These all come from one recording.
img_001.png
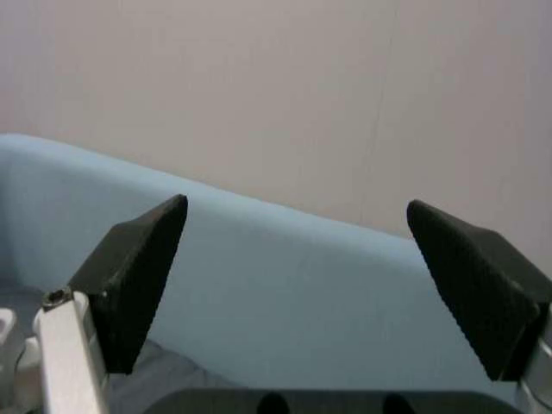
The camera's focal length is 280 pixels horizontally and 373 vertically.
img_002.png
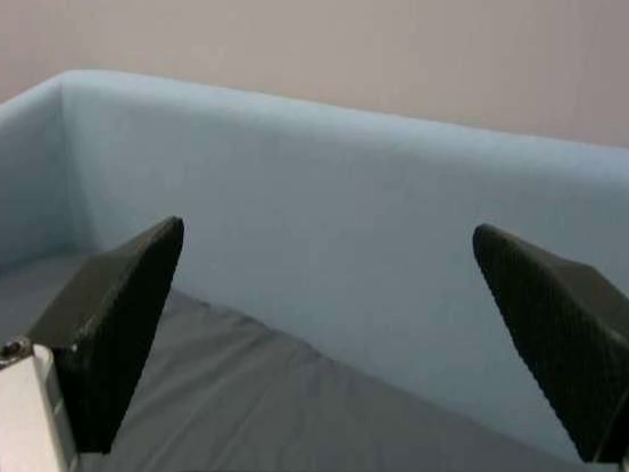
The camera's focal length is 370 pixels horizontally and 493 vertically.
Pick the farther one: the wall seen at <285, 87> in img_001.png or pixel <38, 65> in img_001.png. Pixel <38, 65> in img_001.png.
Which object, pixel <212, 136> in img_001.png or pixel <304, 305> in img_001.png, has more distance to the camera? Pixel <212, 136> in img_001.png.
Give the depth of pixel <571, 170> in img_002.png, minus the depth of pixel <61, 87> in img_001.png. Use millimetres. -384 mm.
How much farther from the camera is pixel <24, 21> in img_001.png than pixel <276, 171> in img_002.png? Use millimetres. 206 mm.
